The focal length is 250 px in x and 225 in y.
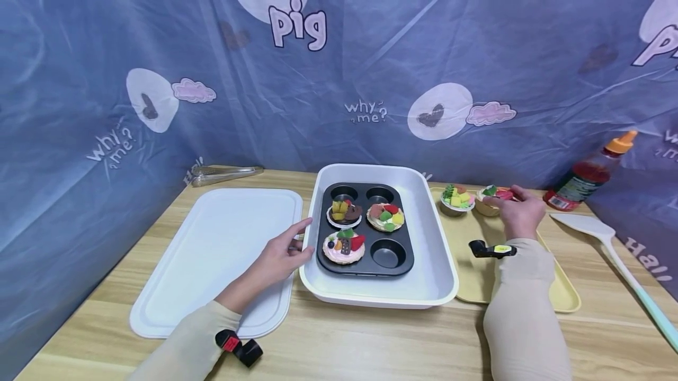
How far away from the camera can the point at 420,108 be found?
0.481m

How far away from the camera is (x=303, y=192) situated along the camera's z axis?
62.2 centimetres

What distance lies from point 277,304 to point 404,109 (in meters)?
0.457

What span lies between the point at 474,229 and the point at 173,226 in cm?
65.1

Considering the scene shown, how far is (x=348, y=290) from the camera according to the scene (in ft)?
1.372

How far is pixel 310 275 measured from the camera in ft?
1.436

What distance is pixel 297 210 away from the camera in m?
0.570

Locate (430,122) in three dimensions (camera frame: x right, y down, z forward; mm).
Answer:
(200, -156, 504)

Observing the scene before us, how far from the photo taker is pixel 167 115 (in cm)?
52.3

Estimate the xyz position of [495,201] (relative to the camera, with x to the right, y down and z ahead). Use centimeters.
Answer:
(33.0, 2.3, 50.2)

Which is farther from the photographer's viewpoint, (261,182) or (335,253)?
(261,182)

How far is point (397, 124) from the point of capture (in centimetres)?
51.7

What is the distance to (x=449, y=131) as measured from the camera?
520 millimetres

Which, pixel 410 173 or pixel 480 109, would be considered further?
pixel 410 173

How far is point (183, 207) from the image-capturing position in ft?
1.887

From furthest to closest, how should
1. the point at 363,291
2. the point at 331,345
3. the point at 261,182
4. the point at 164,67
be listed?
the point at 261,182
the point at 164,67
the point at 363,291
the point at 331,345

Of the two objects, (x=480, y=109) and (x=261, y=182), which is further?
(x=261, y=182)

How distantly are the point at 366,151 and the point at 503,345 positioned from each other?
1.507 feet

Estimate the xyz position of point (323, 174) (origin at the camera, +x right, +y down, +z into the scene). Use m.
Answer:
(-0.023, -0.043, 0.581)

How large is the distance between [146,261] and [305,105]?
18.05 inches

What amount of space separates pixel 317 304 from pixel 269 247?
0.139m

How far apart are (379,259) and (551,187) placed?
0.493m

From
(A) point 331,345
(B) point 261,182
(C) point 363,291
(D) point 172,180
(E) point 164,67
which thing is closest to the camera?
(A) point 331,345
